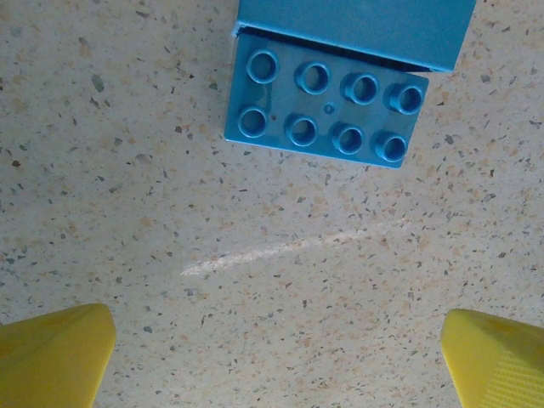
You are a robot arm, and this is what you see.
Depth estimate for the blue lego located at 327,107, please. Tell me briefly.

Somewhere near 0.105 m.

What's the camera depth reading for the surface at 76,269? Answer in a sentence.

The camera is 0.133 m from the surface at 76,269.

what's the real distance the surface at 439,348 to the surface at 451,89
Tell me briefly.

Roughly 0.142 m in a straight line.

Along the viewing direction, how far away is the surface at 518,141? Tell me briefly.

Maybe 0.144 m.

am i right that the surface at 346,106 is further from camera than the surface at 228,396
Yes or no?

No

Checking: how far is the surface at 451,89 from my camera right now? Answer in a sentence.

The depth is 0.130 m.

